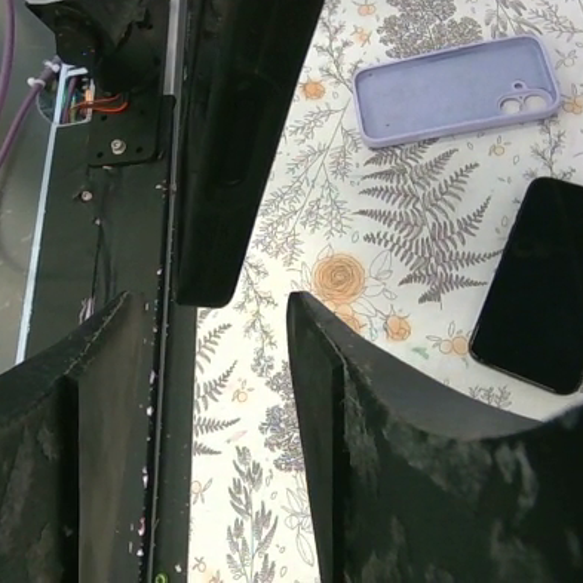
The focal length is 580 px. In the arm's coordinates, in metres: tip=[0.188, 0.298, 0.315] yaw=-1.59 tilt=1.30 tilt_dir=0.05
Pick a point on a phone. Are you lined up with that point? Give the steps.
Phone: pixel (545, 307)
Spot straight below the gripper: (209, 308)
Error right in the image: about 0.161 m
Error up in the image: about 0.069 m
Image right, in the arm's axes = (cos(yaw), sin(yaw)) = (cos(-1.59), sin(-1.59)) = (-0.019, -1.000)
Image up, in the arm's axes = (-sin(yaw), cos(yaw)) = (1.000, -0.019)
Move = error right * image right + error up * image up = 0.161 * (-0.019, -1.000) + 0.069 * (1.000, -0.019) = (0.066, -0.162) m
New position = tip + move = (0.188, 0.298) + (0.066, -0.162) = (0.254, 0.136) m
Length of the move = sqrt(0.066^2 + (-0.162)^2) = 0.175 m
Lined up (within 0.02 m)? 0.175 >= 0.02, so no
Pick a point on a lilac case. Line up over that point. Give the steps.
Lilac case: pixel (485, 85)
Spot straight below the gripper: (209, 308)
Error right in the image: about 0.156 m
Error up in the image: about 0.254 m
Image right, in the arm's axes = (cos(yaw), sin(yaw)) = (cos(-1.59), sin(-1.59)) = (-0.019, -1.000)
Image up, in the arm's axes = (-sin(yaw), cos(yaw)) = (1.000, -0.019)
Move = error right * image right + error up * image up = 0.156 * (-0.019, -1.000) + 0.254 * (1.000, -0.019) = (0.251, -0.161) m
New position = tip + move = (0.188, 0.298) + (0.251, -0.161) = (0.439, 0.137) m
Length of the move = sqrt(0.251^2 + (-0.161)^2) = 0.298 m
Lined up already (within 0.02 m)? 0.298 >= 0.02, so no
